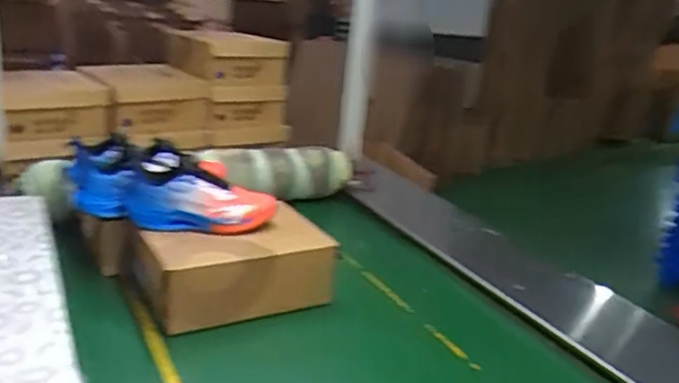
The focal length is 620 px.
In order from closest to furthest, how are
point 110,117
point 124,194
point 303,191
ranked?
1. point 124,194
2. point 110,117
3. point 303,191

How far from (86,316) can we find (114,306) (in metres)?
0.080

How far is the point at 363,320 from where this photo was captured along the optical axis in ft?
3.765

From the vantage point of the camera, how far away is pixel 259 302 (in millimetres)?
1051

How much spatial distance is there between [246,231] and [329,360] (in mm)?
276

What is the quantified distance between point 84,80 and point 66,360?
3.495 feet

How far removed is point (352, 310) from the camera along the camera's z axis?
3.796 feet

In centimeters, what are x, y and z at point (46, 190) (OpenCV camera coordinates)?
(-61.5, -0.3, 129.2)

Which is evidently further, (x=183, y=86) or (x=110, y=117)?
(x=183, y=86)

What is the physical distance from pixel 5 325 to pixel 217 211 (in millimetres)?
408

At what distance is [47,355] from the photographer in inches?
29.27

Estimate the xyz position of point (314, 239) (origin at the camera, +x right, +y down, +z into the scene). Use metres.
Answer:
(-0.045, 0.088, 1.128)

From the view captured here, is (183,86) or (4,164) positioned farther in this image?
(183,86)

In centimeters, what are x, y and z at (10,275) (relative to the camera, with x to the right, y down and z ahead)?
(-49.1, 12.5, 91.7)

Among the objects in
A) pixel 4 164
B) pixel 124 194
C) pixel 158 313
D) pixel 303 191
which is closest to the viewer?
pixel 158 313

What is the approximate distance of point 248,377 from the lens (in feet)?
3.443

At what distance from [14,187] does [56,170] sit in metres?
0.110

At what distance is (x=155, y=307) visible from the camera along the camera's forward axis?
100.7 centimetres

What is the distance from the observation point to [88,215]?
1172mm

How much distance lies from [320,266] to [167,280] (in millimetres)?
277

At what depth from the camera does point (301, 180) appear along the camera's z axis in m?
1.663

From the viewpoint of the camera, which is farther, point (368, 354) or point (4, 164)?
point (4, 164)

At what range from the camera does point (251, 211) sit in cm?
114.4
